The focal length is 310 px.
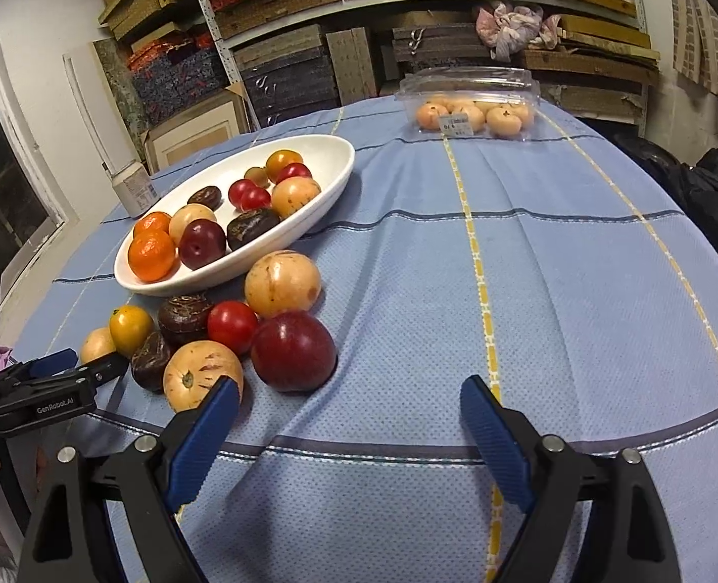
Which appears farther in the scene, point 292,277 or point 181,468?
point 292,277

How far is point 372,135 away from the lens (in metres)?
0.373

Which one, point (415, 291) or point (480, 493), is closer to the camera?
point (480, 493)

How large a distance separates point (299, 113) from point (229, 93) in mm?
331

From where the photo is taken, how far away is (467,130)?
1.021ft

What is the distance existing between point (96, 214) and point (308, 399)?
5.146 feet

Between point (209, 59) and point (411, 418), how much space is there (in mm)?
1612

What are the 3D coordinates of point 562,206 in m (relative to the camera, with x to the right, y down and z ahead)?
(0.160, -0.067, 0.199)

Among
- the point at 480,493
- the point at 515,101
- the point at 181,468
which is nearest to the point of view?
the point at 181,468

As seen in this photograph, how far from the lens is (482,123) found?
0.308 m

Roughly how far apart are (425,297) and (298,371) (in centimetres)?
8.2

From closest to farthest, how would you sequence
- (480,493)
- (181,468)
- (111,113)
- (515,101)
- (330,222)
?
(181,468), (480,493), (330,222), (515,101), (111,113)

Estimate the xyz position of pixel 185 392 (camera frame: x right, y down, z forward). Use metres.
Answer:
(-0.082, 0.048, 0.125)

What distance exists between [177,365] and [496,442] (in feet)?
0.469

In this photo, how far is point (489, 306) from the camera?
0.157 meters

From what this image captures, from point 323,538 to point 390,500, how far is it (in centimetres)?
3.3

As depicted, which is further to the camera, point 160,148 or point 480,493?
point 160,148

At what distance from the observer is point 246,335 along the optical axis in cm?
16.0

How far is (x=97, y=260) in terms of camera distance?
1.144 feet

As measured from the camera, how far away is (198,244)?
0.202m

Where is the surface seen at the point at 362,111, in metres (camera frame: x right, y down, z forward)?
(0.007, -0.309, 0.469)

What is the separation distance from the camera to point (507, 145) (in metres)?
0.289

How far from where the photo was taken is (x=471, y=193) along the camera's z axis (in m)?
0.233
